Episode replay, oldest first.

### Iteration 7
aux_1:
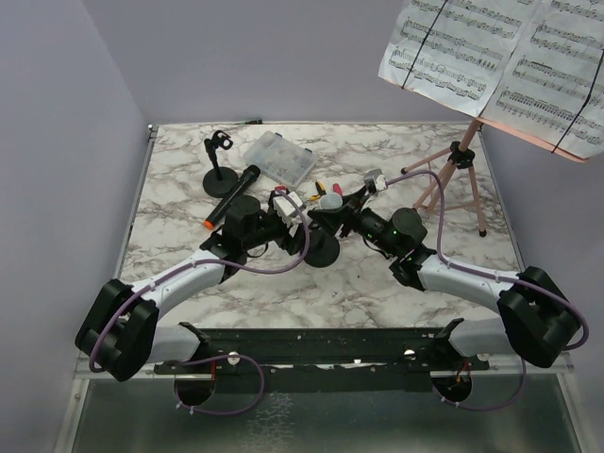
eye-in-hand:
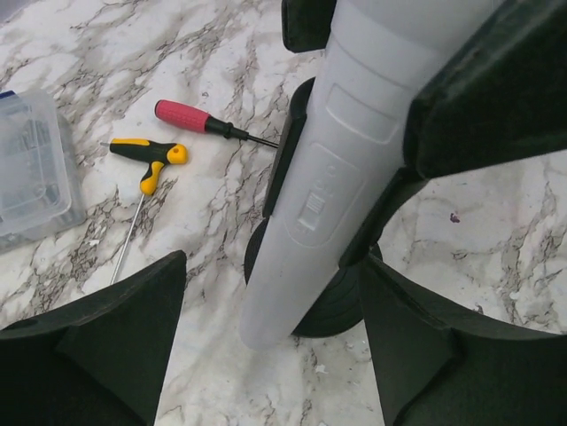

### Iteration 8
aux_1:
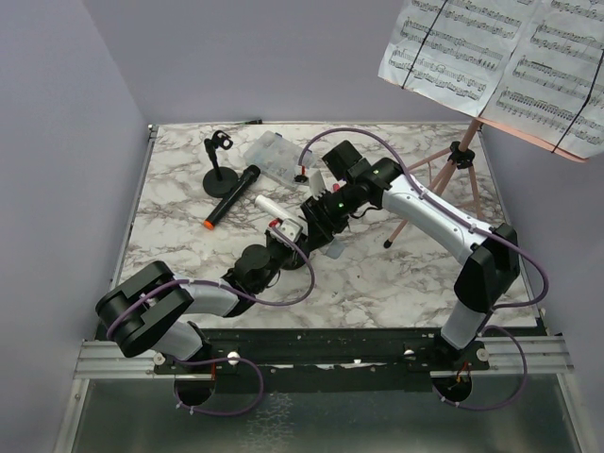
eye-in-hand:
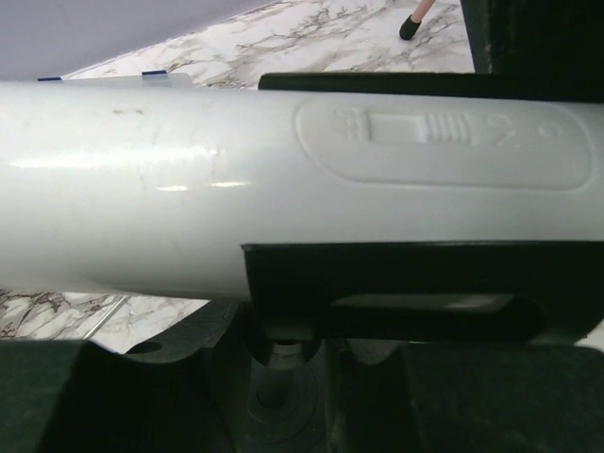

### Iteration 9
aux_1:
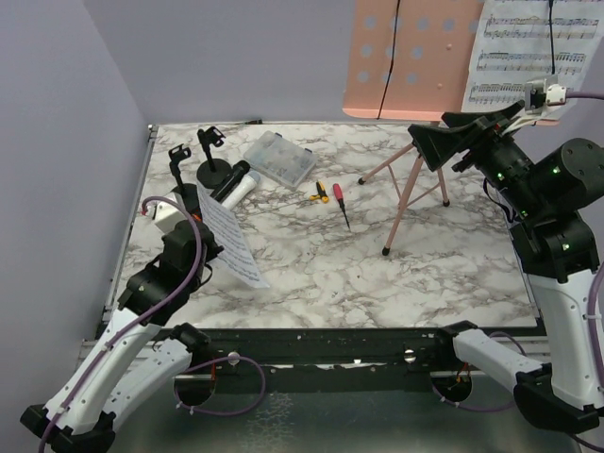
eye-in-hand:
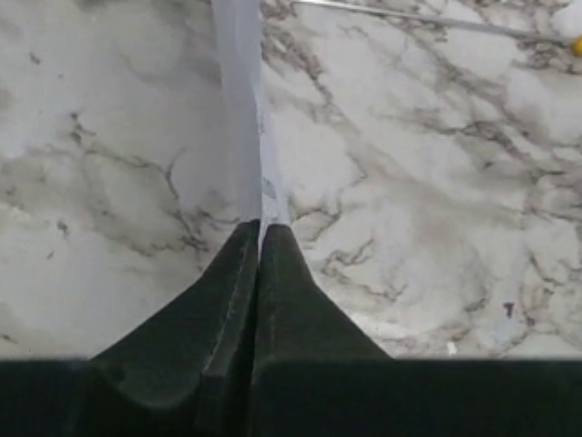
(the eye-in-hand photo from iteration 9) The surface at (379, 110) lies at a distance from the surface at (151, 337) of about 13 inches.
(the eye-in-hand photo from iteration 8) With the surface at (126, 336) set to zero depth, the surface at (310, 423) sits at -2 inches.
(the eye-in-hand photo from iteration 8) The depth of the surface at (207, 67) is 18 inches.
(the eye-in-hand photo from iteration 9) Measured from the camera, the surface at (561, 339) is 17 inches away.
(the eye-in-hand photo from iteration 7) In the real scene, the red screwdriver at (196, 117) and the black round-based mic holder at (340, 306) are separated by 9 inches, point to point.
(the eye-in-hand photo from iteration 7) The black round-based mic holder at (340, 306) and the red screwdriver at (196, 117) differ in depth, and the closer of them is the black round-based mic holder.
